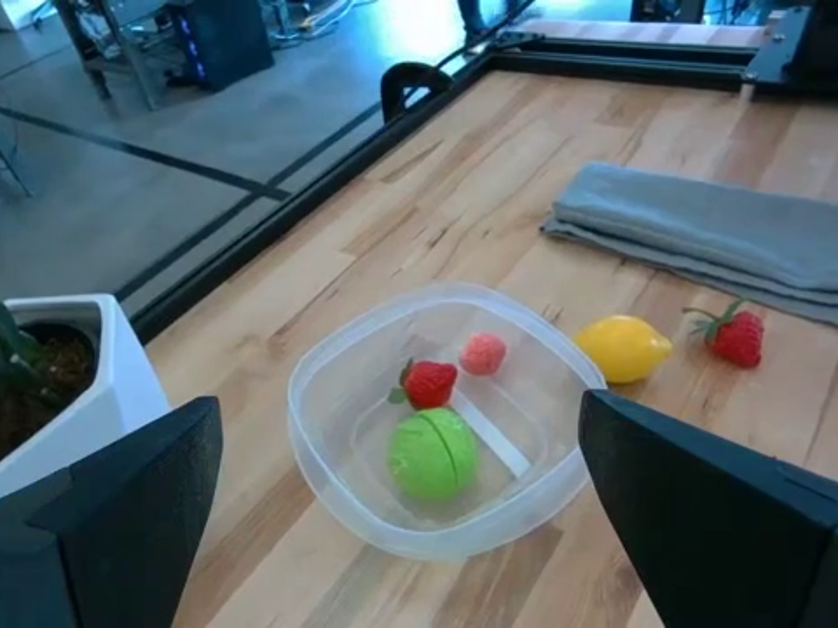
If the robot collected items in top-down order as shown in the photo, which of the yellow toy lemon or the green toy fruit at pixel (432, 450) would be collected earlier?
Answer: the yellow toy lemon
If the green toy fruit at pixel (432, 450) is tapped gently on its right side as the camera sees it, so it shifts a bit, are the yellow toy lemon and the green toy fruit at pixel (432, 450) closer together or further apart afterwards?
Answer: further apart
Is the yellow toy lemon less or more of a hazard to an arm working on the right side of the view than to one on the left?
Answer: more
If the pink toy and the red strawberry at pixel (734, 330) traded places, would the pink toy end up to the left or right of the red strawberry at pixel (734, 330)?
Answer: right
If the image were rotated 180 degrees, which side of the red strawberry at pixel (734, 330) would the pink toy be on, right or left?
Answer: right
